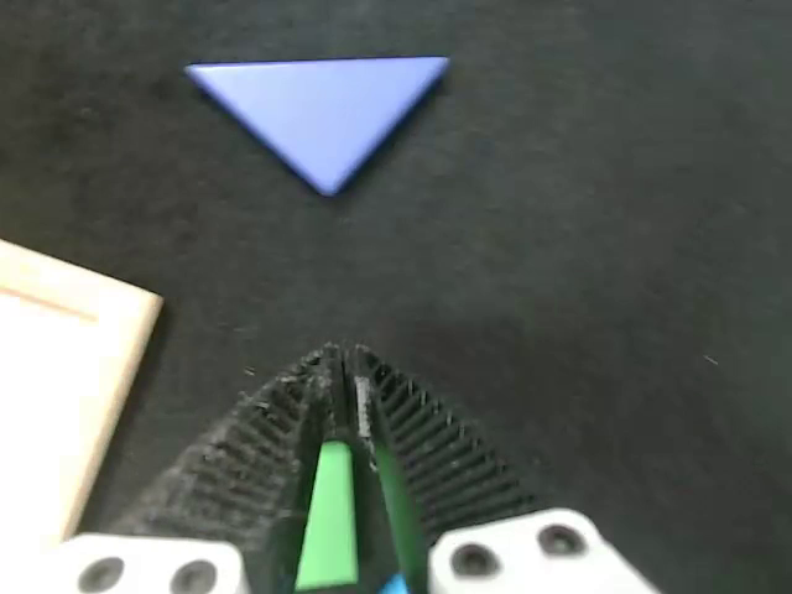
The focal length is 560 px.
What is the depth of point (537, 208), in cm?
16.4
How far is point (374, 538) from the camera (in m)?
0.157
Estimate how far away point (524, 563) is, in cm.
7.3
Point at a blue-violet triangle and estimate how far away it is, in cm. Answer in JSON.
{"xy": [324, 104], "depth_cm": 14.8}
